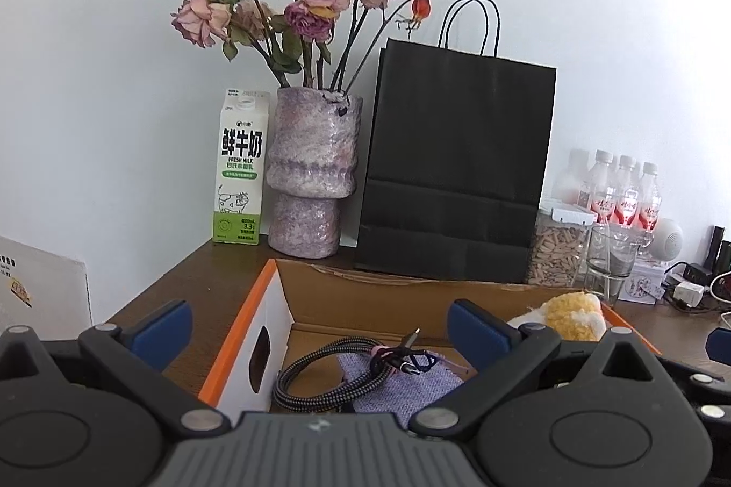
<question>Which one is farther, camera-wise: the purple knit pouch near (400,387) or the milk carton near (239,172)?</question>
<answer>milk carton</answer>
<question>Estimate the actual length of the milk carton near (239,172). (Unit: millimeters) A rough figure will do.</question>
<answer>236</answer>
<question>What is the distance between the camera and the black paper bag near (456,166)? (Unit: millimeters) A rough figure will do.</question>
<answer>532</answer>
